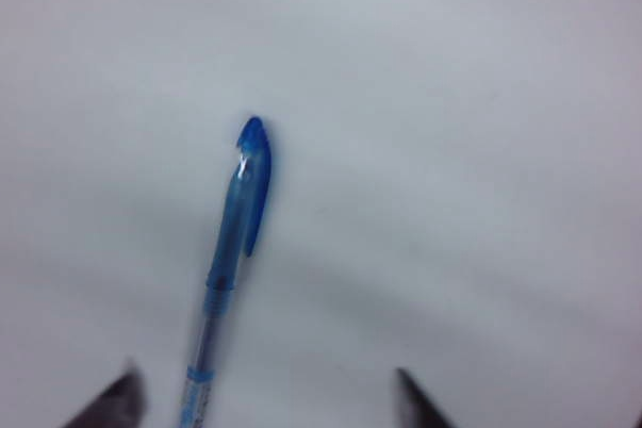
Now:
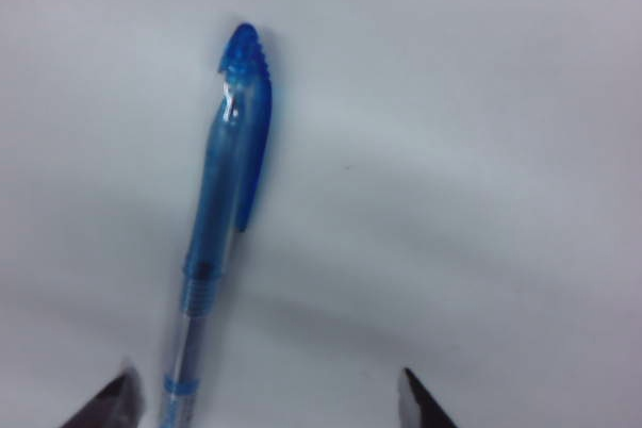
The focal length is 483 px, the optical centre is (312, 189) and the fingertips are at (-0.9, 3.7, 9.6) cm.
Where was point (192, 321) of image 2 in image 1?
[210, 321]
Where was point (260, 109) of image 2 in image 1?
[263, 169]
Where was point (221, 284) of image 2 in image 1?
[233, 294]
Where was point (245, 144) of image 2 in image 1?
[253, 192]
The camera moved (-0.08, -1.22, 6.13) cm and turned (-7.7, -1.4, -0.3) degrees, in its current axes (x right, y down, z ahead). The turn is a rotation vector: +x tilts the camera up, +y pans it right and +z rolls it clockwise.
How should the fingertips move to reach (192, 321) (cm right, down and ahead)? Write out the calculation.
Match in image 1: (210, 321)
Lens distortion: small
With the camera's turn undone = (210, 321) rotated by (7.7, 1.4, 0.3) degrees = (224, 252)
Parallax in y = 252 - 321 = -69 px
Pixels from centre = 252 - 189 = 63 px
Depth = (focal length × move down - pixels from centre × move ahead) / parallax = (483 × (-1.22) - 63 × 6.13) / (-69) = (-589.26 - 386.19) / (-69) = -975.45 / (-69) = 14.1 cm
Right of the camera = (x - centre x) × depth / focal length = (192 - 312) × 14.1 / 483 = -3.5 cm
Down from the camera = (y - centre y) × depth / focal length = (321 - 189) × 14.1 / 483 = 3.9 cm
From the fingertips = (right, down, depth) - fingertips = (-3.5, 3.9, 14.1) - (-0.9, 3.7, 9.6) = (-2.6, 0.2, 4.5) cm
Between the fingers? no
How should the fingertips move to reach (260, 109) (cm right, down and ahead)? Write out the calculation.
Match in image 1: (263, 169)
Lens distortion: small, but the parallax is too slight for a reliable depth
Depth by eye ≈ 12.6 cm
Right of the camera = (x - centre x) × depth / focal length = (260 - 312) × 12.6 / 483 = -1.4 cm
Down from the camera = (y - centre y) × depth / focal length = (109 - 189) × 12.6 / 483 = -2.1 cm
From the fingertips = (right, down, depth) - fingertips = (-1.4, -2.1, 12.6) - (-0.9, 3.7, 9.6) = (-0.5, -5.8, 3.0) cm
Between the fingers? no
